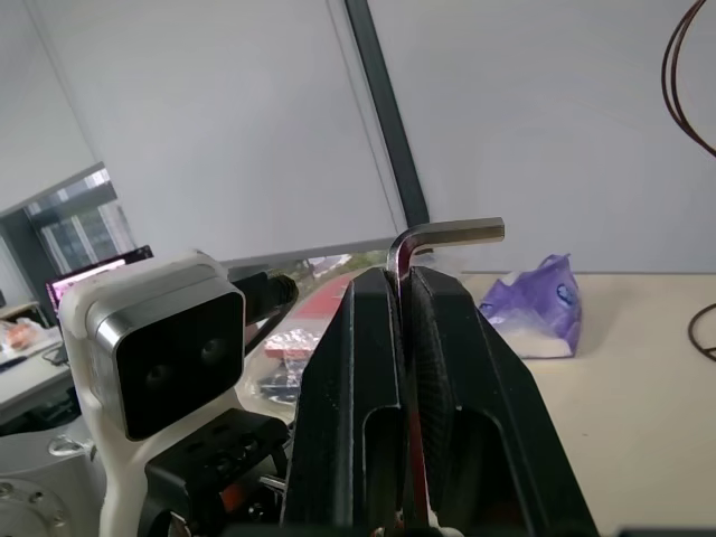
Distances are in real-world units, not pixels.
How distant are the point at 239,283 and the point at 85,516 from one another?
0.112 m

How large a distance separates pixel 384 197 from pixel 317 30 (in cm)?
35.9

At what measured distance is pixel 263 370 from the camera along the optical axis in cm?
52.2

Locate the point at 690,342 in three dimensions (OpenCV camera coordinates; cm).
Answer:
(28.8, 6.5, 37.2)

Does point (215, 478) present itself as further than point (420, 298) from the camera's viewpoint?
Yes

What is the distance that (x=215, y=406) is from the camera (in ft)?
0.501

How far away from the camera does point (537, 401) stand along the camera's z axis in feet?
0.210

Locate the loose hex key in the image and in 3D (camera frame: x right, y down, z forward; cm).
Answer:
(444, 234), at (2.1, -0.7, 10.0)

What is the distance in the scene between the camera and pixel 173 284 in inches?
5.11

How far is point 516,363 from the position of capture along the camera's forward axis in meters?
0.068

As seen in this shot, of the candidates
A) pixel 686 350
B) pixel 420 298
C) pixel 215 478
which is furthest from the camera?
pixel 686 350

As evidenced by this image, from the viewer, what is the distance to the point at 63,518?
0.166 metres

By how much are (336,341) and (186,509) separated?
84 millimetres

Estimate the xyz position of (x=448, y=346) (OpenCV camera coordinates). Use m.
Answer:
(0.015, 0.012, 0.068)

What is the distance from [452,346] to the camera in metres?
0.068

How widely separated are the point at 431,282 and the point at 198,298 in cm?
7.5

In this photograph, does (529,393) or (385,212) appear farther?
(385,212)

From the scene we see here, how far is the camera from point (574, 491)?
2.18 inches
